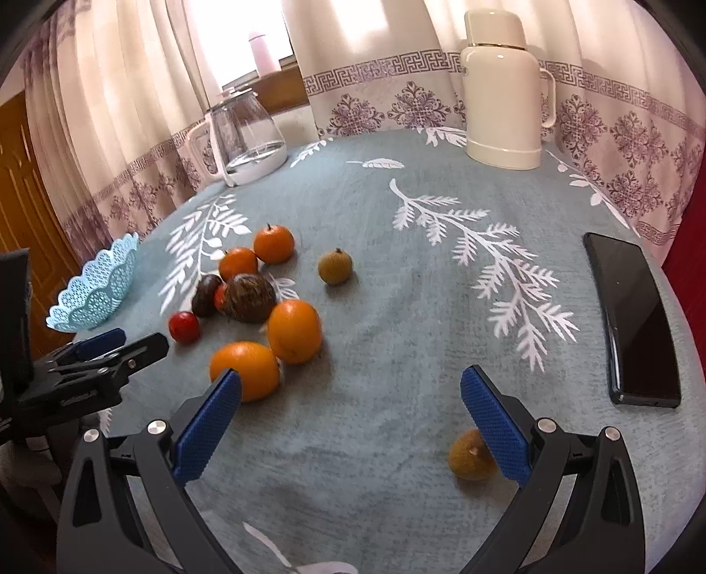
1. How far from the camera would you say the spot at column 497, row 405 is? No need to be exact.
77 mm
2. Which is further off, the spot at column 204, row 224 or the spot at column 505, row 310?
the spot at column 204, row 224
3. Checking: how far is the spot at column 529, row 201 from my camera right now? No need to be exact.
243 mm
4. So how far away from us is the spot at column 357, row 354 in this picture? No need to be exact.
168 mm
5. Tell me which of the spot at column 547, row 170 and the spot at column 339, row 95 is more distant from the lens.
the spot at column 339, row 95
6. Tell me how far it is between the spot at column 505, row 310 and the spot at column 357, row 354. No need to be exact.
104 mm
